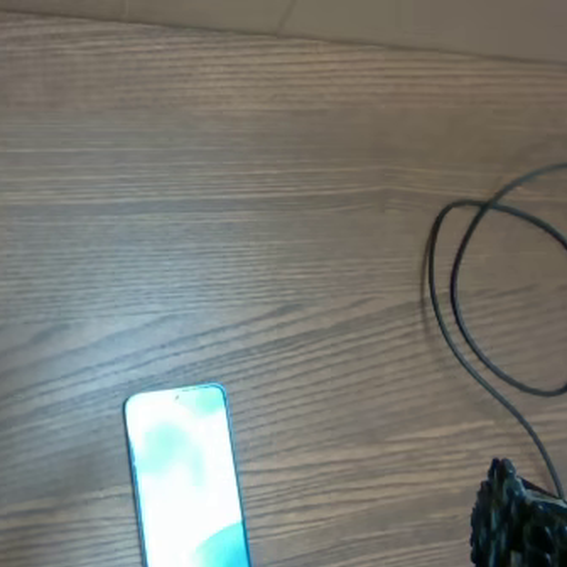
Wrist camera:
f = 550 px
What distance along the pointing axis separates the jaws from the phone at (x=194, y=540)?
That'd be 204 mm.

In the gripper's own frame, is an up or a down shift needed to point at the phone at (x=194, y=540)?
Move down.

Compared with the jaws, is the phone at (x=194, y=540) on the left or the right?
I'm going with left.

